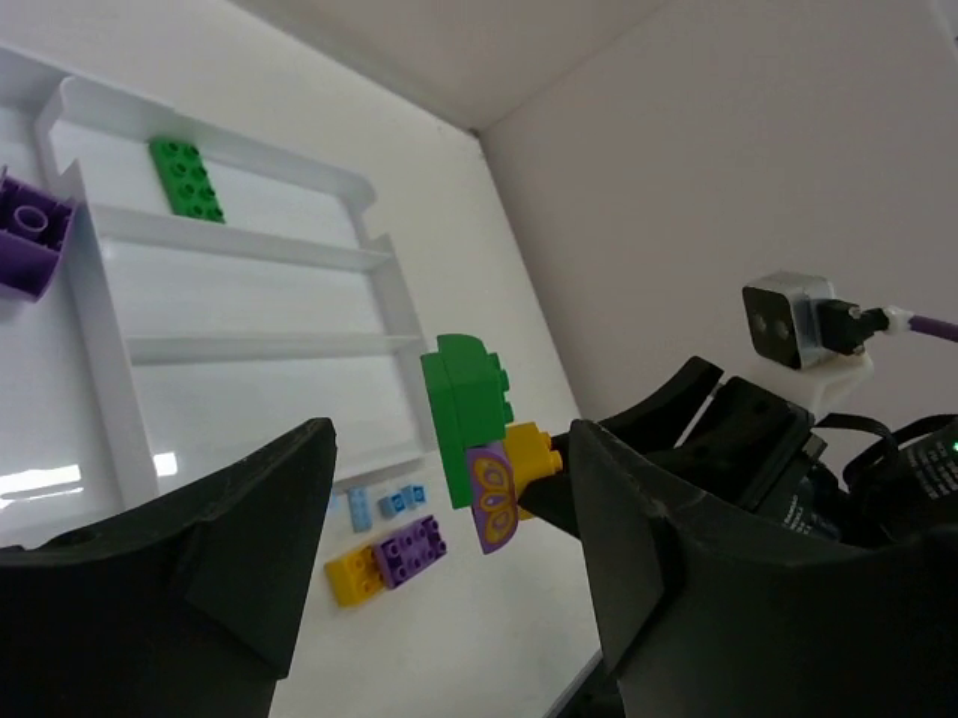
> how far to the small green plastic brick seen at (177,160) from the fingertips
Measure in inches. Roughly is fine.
Estimated at 14 inches.
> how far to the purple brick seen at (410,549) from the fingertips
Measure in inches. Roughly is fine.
Estimated at 11 inches.
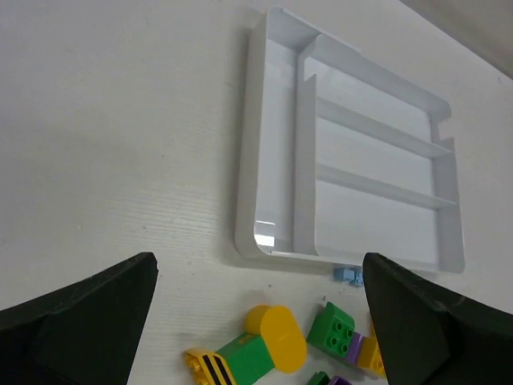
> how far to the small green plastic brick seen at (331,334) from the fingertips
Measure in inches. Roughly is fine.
Estimated at 9 inches.
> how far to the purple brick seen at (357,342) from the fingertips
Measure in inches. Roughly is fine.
Estimated at 10 inches.
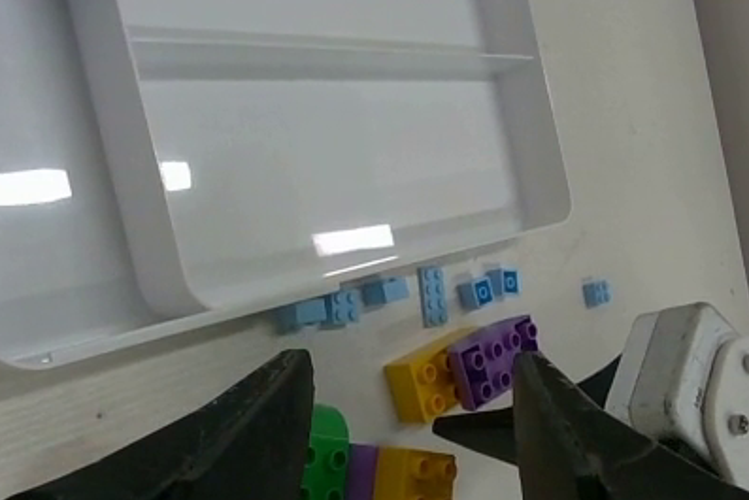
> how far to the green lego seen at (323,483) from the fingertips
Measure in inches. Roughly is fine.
Estimated at 7 inches.
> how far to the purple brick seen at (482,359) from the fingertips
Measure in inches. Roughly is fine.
Estimated at 9 inches.
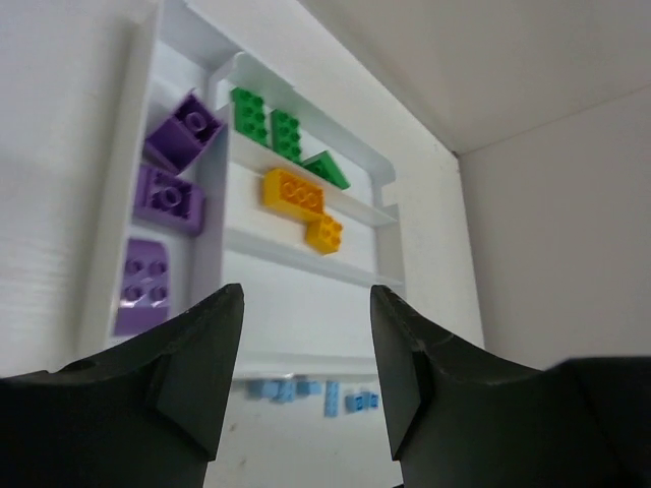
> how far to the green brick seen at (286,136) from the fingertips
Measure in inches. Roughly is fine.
Estimated at 11 inches.
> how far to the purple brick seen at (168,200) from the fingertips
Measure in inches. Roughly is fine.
Estimated at 7 inches.
